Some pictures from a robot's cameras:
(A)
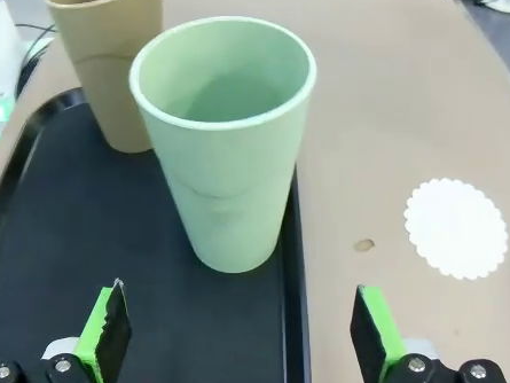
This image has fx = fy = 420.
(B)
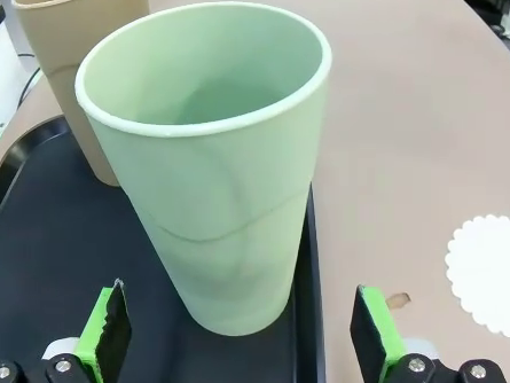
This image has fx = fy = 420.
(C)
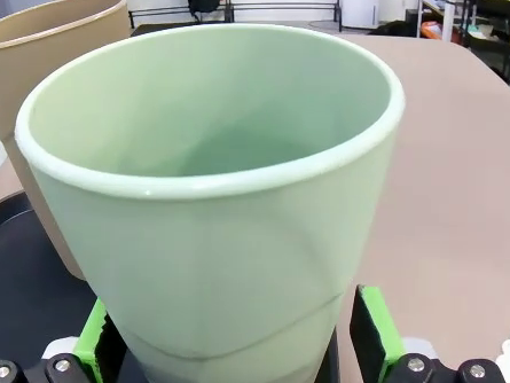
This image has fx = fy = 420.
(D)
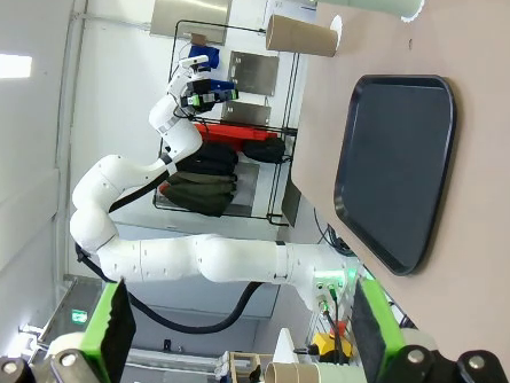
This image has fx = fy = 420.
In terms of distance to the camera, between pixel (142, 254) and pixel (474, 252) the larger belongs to pixel (142, 254).
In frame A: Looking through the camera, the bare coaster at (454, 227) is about 0.32 metres away.
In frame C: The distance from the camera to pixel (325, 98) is 0.11 metres.
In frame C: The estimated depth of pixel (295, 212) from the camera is 0.06 metres.
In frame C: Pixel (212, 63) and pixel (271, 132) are 0.03 metres apart.
